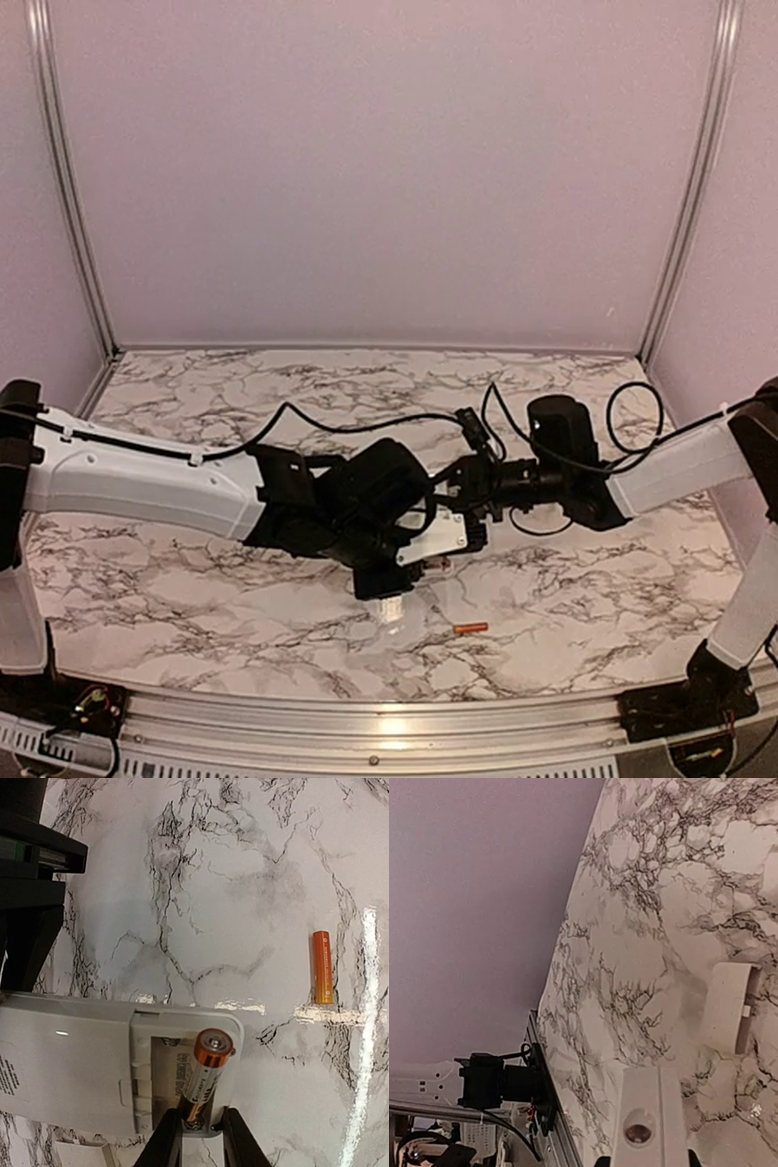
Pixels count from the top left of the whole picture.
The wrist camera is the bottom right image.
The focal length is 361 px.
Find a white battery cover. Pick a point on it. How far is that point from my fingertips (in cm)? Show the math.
Where the fingertips would meet: pixel (643, 1166), depth ≈ 9.4 cm
White battery cover: pixel (730, 1007), depth ≈ 20.8 cm
Forward = object depth - fingertip depth = 20.8 - 9.4 = 11.4 cm
Right of the fingertips ≈ 5.4 cm
Down from the fingertips ≈ -3.9 cm
Straight-line distance = √(forward² + right² + down²) = √(11.4² + 5.4² + (-3.9)²) = 13.2 cm
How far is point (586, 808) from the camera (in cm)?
64.3
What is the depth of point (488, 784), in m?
0.564
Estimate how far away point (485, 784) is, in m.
0.563
